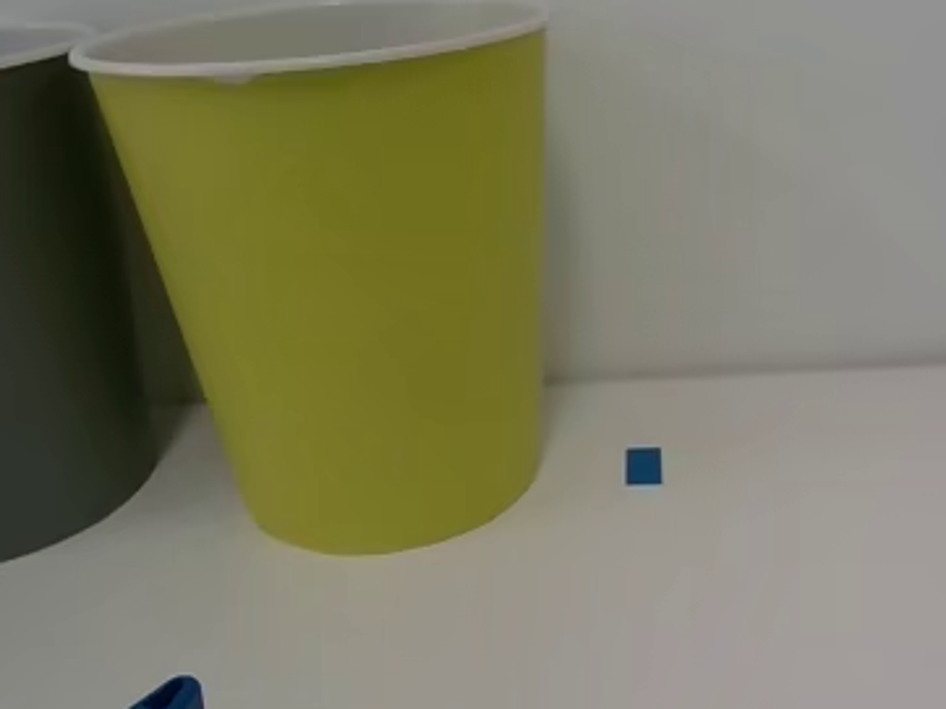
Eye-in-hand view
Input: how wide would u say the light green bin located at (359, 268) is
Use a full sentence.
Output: Measured across, the light green bin located at (359, 268) comes to 17.1 cm.
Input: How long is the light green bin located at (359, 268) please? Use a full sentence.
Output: The object referred to as the light green bin located at (359, 268) is roughly 28.1 cm long.
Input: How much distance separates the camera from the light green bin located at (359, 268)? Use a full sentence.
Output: From the viewpoint of this photo, the light green bin located at (359, 268) is 41.1 cm away.
